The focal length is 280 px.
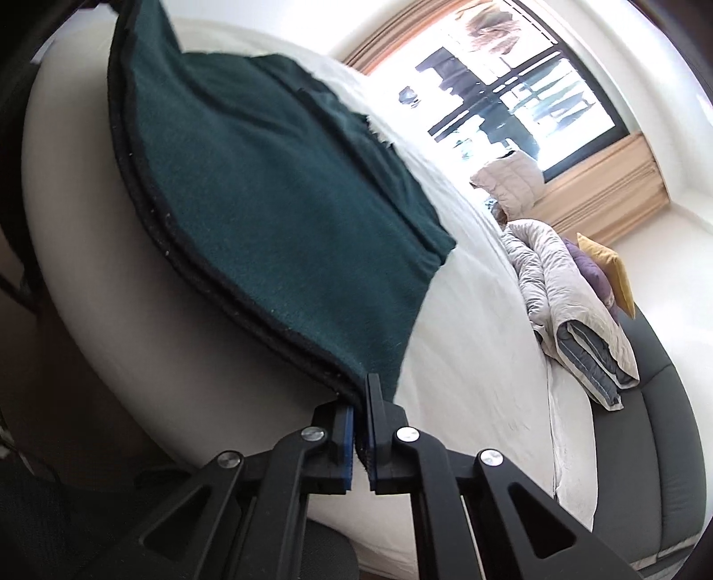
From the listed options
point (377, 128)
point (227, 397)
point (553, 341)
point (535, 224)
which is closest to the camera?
point (227, 397)

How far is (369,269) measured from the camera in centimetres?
25.1

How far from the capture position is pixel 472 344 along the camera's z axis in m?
0.364

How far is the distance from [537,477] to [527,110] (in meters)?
3.598

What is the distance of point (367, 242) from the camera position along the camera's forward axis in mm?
268

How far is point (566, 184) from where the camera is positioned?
1.924 m

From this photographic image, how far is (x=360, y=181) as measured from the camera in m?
0.337

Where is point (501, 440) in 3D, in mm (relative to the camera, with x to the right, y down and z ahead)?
(211, 213, 311)

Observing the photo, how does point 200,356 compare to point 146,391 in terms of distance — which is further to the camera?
point 200,356

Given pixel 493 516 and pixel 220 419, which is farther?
pixel 220 419

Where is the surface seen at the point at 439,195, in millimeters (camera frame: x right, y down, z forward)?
(215, -247, 658)

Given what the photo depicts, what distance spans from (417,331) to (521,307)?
0.765 m

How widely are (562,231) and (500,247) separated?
6.072ft

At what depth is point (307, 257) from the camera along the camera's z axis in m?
0.203

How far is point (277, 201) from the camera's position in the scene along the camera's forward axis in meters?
0.204

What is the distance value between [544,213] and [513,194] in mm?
511

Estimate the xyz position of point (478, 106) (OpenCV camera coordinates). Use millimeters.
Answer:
(1236, -1908, 2127)

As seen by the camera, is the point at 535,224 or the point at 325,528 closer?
the point at 325,528

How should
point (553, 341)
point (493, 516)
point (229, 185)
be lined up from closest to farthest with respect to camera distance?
1. point (493, 516)
2. point (229, 185)
3. point (553, 341)

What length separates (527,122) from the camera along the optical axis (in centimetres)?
234.8

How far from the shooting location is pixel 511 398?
1.309 feet

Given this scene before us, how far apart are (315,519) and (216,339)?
0.121 m

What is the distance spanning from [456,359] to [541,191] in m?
2.597
